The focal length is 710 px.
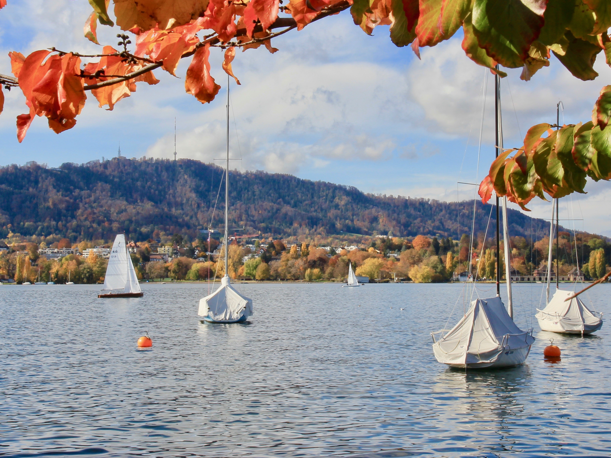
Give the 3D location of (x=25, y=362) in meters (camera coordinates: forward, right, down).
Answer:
(39.13, -15.26, 7.27)

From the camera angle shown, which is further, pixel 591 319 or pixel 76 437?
pixel 591 319

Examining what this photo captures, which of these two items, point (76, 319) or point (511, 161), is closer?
point (511, 161)

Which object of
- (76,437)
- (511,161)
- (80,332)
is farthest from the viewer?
(80,332)

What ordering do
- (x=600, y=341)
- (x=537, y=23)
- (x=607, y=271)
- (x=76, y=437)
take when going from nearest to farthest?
1. (x=537, y=23)
2. (x=607, y=271)
3. (x=76, y=437)
4. (x=600, y=341)

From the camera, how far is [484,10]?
135 centimetres

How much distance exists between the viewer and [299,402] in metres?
25.8

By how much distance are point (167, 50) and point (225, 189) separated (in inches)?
2308

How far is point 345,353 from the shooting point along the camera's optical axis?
43272mm

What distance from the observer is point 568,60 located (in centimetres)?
204

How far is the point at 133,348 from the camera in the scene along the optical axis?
4600cm

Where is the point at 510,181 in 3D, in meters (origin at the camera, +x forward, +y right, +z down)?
(3.53, 1.01, -0.24)

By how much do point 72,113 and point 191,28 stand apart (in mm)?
575

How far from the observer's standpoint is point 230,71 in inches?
115

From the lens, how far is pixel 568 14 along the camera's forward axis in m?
1.42

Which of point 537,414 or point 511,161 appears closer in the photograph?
point 511,161

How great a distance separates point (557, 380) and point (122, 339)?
3336 cm

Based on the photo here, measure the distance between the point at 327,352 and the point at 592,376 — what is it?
53.1 ft

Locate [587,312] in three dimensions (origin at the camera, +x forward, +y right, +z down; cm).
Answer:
(5301, 2085, 617)

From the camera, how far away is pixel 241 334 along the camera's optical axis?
55620 millimetres

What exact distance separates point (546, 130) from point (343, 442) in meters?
17.3

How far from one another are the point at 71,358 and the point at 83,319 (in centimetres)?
3753

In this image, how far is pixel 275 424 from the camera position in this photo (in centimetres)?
2200
